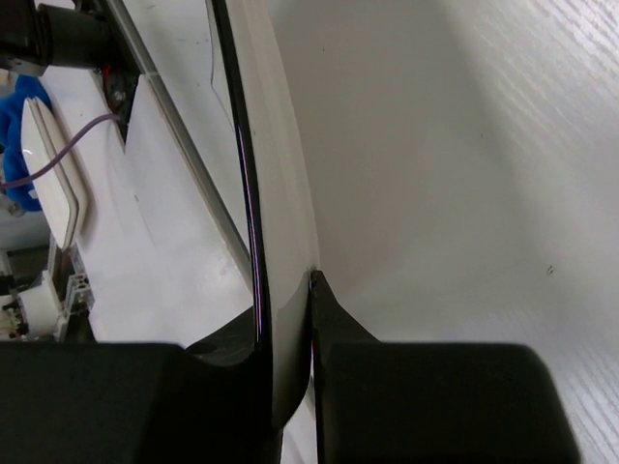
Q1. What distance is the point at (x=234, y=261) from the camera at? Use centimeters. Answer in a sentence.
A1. Seen from the camera, the point at (x=234, y=261) lies at a depth of 33.4 centimeters.

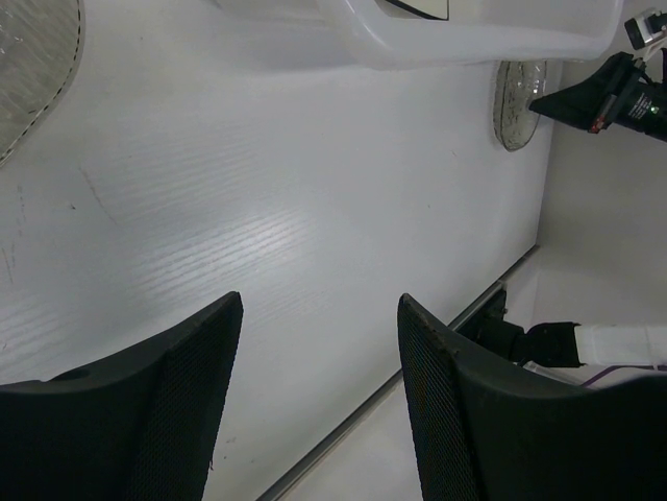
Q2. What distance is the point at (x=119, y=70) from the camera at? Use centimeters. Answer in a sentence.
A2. Seen from the camera, the point at (x=119, y=70) lies at a depth of 19.8 centimeters.

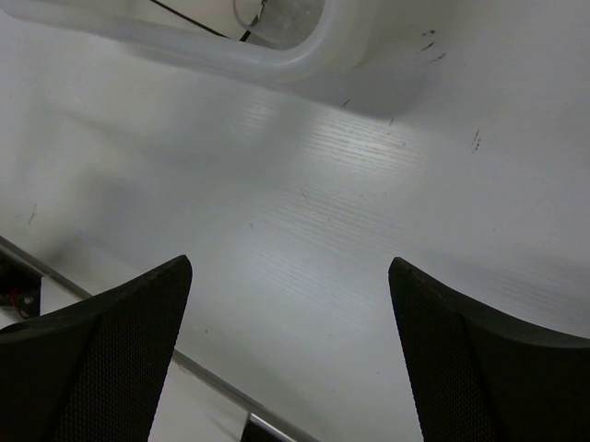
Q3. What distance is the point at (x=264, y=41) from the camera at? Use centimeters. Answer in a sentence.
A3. Seen from the camera, the point at (x=264, y=41) lies at a depth of 35.3 centimeters.

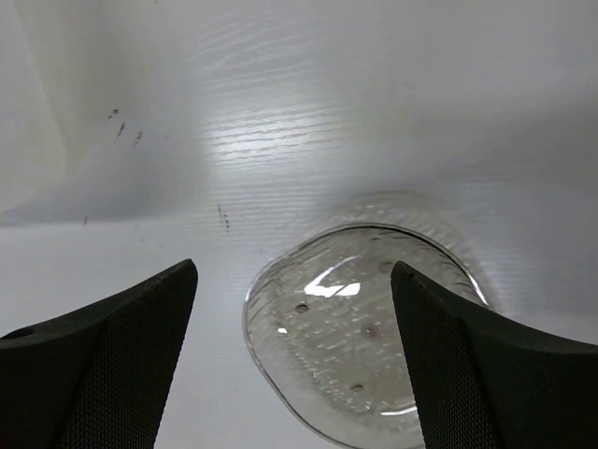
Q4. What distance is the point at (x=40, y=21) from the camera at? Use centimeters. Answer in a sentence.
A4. Seen from the camera, the point at (x=40, y=21) lies at a depth of 22.8 centimeters.

